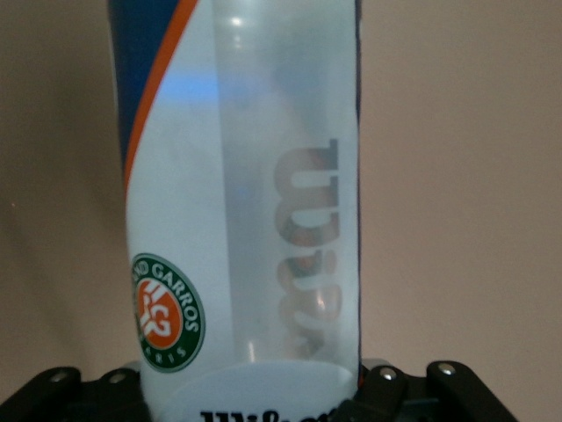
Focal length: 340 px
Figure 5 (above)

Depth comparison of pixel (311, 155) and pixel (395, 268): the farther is pixel (395, 268).
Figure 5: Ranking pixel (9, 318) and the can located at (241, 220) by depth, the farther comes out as pixel (9, 318).
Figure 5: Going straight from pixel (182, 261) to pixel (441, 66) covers 23 cm.
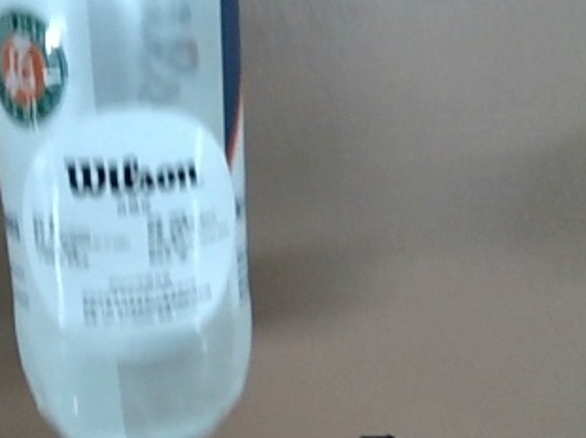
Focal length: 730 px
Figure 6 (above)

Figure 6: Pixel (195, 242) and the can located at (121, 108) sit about 4 cm from each other.
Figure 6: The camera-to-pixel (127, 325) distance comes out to 20 cm.
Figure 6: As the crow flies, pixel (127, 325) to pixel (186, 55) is 8 cm.
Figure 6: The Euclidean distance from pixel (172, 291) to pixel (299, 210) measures 8 cm.
